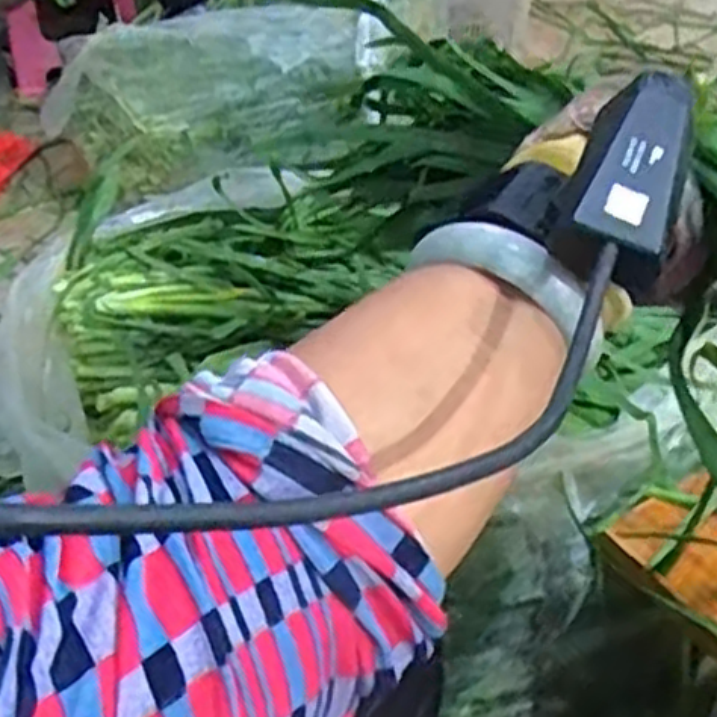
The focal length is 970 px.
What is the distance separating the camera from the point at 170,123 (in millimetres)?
1278

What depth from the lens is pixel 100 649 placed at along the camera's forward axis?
8.00 inches

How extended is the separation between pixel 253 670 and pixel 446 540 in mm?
72

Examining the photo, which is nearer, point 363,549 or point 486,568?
point 363,549

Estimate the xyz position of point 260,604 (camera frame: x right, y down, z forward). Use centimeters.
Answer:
(-2.3, 5.7, 22.6)

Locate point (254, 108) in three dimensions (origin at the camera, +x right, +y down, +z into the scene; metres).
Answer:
(-0.137, -0.332, 1.276)

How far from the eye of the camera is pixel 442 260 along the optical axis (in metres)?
0.307

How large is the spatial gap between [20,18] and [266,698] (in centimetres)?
177.6

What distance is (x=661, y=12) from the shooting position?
2.105 m

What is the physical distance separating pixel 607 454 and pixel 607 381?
9.9 cm

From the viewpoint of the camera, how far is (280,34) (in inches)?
48.29

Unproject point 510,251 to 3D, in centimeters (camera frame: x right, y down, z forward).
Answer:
(4.7, -3.3, 29.8)

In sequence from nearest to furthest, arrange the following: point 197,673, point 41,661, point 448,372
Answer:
point 41,661 → point 197,673 → point 448,372

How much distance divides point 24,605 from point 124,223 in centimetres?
55.5

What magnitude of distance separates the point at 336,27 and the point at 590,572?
0.858m

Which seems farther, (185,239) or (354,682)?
(185,239)

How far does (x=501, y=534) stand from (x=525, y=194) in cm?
29.8

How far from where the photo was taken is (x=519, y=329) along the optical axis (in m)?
0.295

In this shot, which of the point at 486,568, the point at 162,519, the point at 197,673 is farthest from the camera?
the point at 486,568

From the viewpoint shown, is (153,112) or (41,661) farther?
(153,112)

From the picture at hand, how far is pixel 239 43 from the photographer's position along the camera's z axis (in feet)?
4.045

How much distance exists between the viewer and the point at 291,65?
1.258 meters

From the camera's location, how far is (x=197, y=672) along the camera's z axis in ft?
0.692
